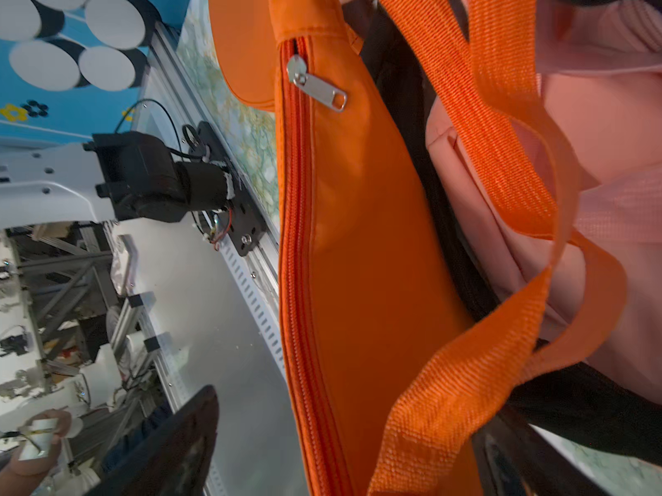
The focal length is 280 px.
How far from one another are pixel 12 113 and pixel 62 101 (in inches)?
2.98

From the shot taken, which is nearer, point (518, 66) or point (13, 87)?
point (518, 66)

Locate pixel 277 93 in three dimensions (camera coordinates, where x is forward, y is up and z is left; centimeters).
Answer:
(12.7, 6.7, 2.4)

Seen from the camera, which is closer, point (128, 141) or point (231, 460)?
point (128, 141)

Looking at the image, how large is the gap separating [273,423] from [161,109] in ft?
1.780

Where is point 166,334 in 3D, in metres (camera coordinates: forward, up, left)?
(0.625, -0.178, 0.364)

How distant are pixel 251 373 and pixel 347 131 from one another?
411 millimetres

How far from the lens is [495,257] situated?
19.0 centimetres

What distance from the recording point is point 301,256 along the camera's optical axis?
0.407ft

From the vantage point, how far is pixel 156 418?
2.813 ft

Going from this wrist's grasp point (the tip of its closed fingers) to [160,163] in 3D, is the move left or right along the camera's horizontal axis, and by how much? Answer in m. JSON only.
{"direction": "left", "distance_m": 0.198}

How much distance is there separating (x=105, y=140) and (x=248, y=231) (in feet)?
0.588

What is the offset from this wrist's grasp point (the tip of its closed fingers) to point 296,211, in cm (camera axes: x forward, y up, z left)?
(2.7, 6.4, 1.7)

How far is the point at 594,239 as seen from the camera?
0.490 ft

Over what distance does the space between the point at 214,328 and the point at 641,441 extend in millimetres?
506

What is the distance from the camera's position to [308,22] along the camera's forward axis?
12.2 cm

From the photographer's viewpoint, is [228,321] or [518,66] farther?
[228,321]

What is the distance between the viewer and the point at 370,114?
5.49 inches

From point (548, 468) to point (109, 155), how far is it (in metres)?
0.405

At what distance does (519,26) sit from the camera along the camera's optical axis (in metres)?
0.101

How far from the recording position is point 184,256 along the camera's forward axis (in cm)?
52.5

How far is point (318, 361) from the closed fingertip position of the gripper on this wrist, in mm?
25

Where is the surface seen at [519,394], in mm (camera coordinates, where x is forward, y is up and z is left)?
(175, -87, -119)

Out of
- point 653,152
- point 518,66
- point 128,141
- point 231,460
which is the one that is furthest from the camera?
point 231,460

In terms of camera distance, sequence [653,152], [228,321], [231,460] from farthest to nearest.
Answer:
[231,460]
[228,321]
[653,152]

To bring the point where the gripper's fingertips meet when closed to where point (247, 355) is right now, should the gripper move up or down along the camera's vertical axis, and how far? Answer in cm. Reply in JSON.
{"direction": "down", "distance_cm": 10.9}

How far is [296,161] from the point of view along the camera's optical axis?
0.123m
